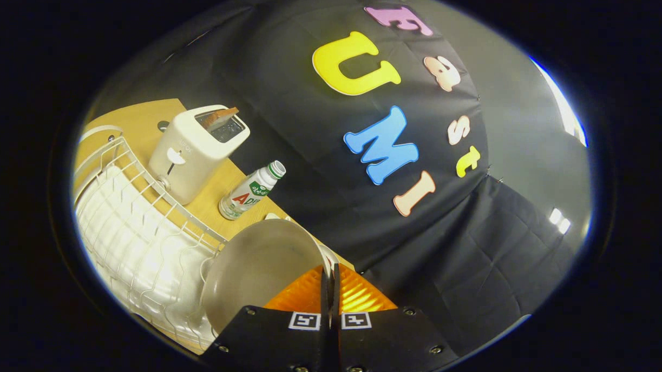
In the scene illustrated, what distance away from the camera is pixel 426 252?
90.6cm

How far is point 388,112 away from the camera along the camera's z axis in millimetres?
659

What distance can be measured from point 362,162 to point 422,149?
0.33m

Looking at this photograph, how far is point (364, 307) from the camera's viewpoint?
0.241ft

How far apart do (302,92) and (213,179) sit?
0.44m

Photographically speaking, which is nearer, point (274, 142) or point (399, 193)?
point (274, 142)

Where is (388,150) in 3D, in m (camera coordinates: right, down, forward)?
(0.257, -0.187, 0.751)

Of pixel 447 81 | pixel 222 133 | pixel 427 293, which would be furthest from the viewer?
pixel 427 293

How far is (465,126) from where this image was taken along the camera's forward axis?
2.487ft

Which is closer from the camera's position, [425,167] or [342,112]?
[342,112]

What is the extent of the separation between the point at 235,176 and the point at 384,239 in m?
0.89

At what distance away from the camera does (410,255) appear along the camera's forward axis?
939mm

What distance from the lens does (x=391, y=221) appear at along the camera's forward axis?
3.125 feet

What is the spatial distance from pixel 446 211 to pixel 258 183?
1154mm

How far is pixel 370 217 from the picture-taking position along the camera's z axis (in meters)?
0.91

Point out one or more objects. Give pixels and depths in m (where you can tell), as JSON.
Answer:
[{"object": "small bottle", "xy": [251, 191], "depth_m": 0.319}, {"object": "dish rack", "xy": [141, 232]}, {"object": "wooden table", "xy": [141, 119]}, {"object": "plate", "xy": [259, 265]}, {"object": "white toaster", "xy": [197, 151], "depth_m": 0.197}]

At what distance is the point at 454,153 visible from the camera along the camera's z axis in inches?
33.06

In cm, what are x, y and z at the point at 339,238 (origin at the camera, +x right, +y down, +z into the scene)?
(4.7, 32.9, 92.7)
